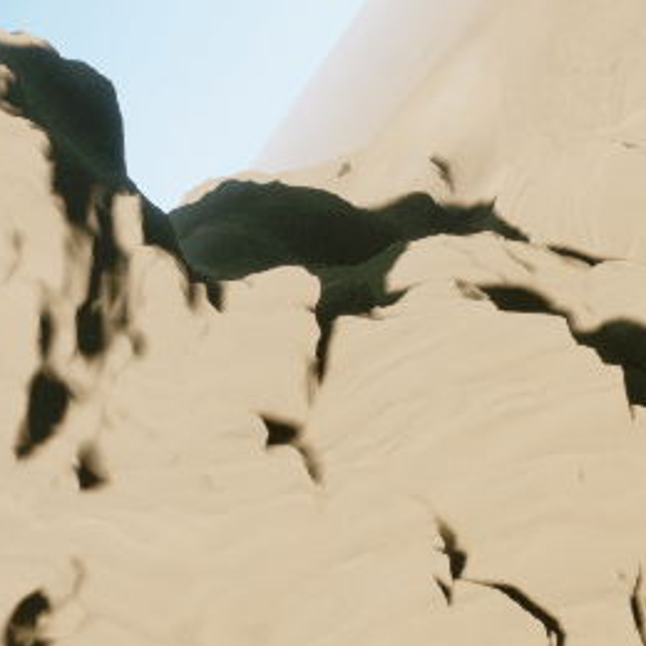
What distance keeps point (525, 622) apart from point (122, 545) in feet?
37.6

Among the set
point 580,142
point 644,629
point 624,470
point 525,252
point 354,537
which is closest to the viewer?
point 644,629

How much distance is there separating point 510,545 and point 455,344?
6.02 meters

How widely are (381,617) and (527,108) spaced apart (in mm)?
62817

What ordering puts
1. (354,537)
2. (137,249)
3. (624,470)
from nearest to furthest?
(624,470) < (354,537) < (137,249)

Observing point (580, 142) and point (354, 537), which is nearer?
point (354, 537)

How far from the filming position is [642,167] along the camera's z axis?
4445cm

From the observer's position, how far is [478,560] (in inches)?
887

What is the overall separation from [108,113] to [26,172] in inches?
383

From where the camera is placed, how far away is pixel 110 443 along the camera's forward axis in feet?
88.2

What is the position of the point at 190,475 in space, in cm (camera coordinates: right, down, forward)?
(-442, 463, 2600)

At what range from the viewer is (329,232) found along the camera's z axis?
193 feet

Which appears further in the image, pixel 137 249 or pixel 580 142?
pixel 580 142

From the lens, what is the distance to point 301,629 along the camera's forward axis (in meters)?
23.3

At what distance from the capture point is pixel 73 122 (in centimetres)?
3379

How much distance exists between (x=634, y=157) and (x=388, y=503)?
1115 inches

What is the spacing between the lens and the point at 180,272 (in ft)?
95.2

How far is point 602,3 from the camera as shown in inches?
2693

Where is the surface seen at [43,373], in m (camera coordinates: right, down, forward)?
(-9.53, 1.68, 26.27)

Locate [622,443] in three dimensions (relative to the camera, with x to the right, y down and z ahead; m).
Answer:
(7.16, 2.70, 22.77)

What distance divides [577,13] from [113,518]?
61.3m

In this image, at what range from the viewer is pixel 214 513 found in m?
25.4
